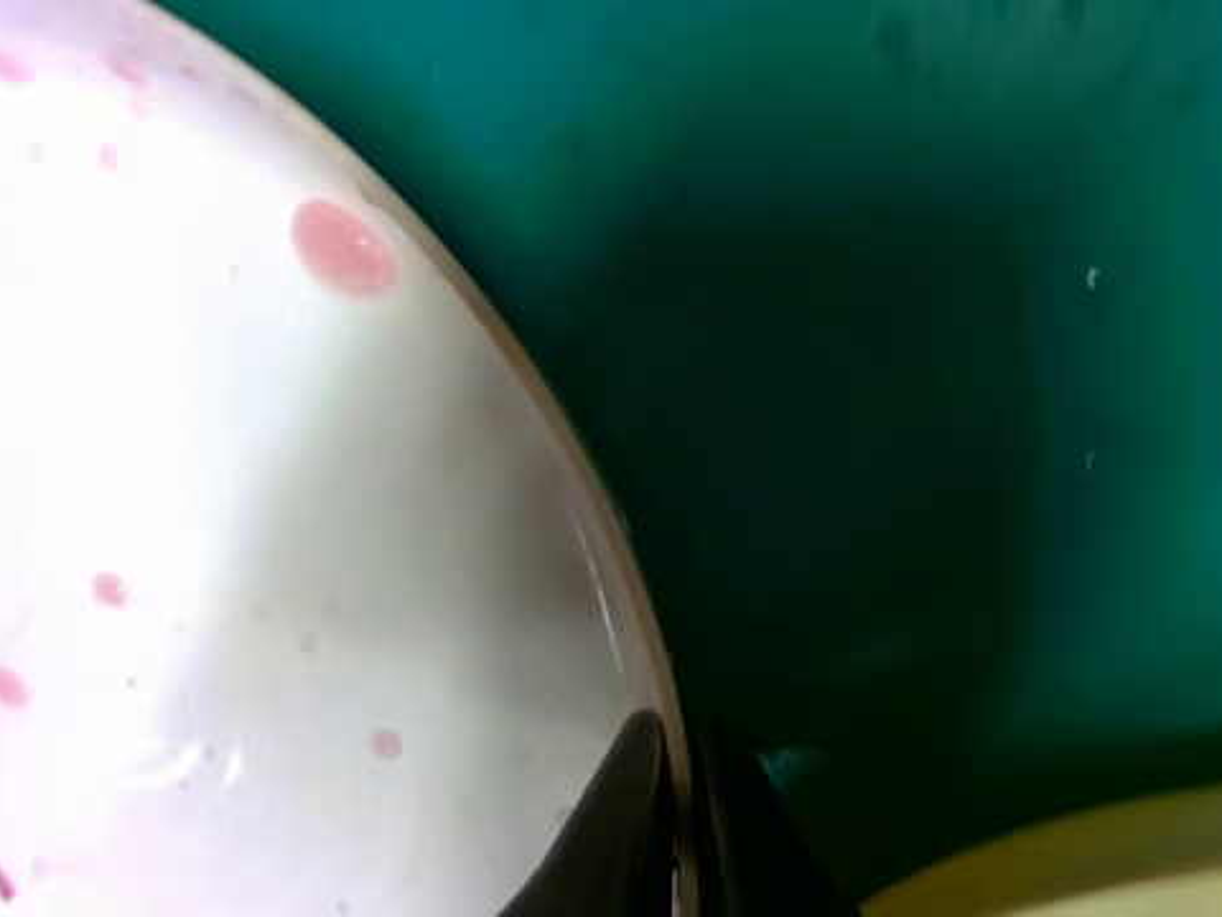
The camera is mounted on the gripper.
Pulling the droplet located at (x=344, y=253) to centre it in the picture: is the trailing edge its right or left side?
left

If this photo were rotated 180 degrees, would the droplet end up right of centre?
yes

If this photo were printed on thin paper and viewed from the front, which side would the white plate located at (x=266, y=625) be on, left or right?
left

